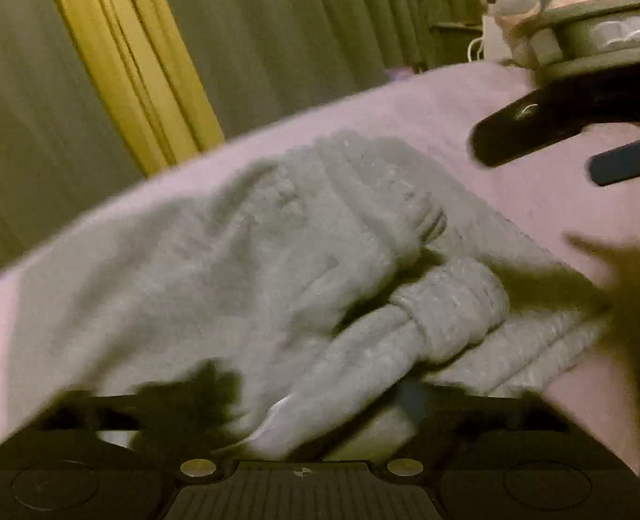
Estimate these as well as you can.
Depth estimate for the pink-purple bedspread at (464, 108), please. Measure in cm. No need to be exact. Don't use digits.
Forty centimetres
Find the depth of pixel (372, 102). Measure in cm. No need to be exact. Don't use digits.
Forty-eight centimetres
hey which is further back, pixel (336, 24) or pixel (451, 504)
Pixel (336, 24)
Need depth of pixel (370, 62) from the camera. Measure in cm. No need to be exact. Don't use digits.
One hundred twenty-three centimetres
